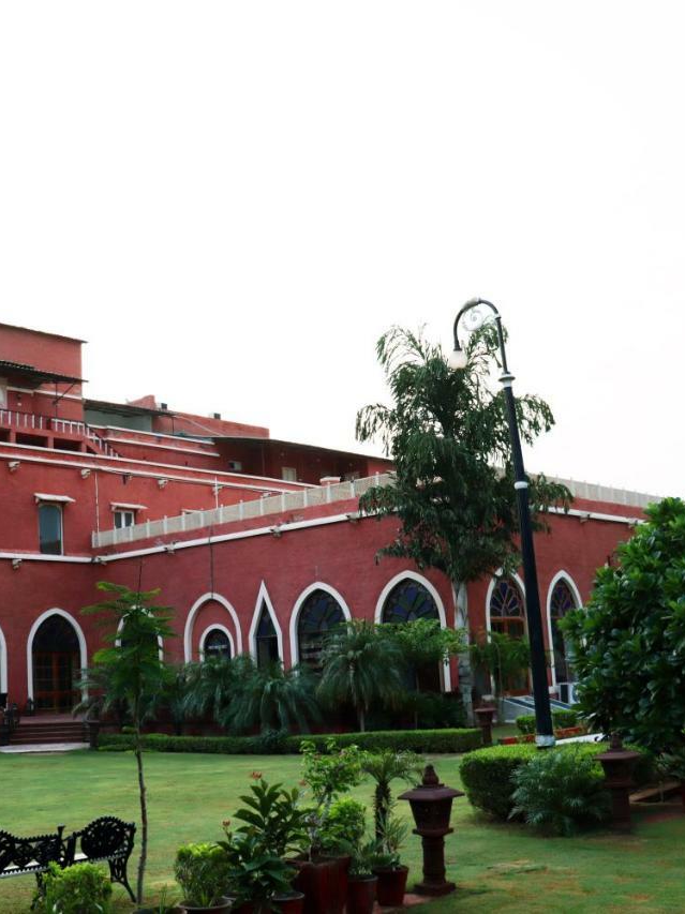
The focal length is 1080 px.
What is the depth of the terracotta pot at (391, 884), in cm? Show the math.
Endpoints: (391, 865), (391, 908)
Actual size ≈ 28.8 cm
Apparent size = 908 − 865 = 43 px
Distance = focal length × actual size ÷ apparent size = 1080 × 28.8 ÷ 43 = 723.3 cm
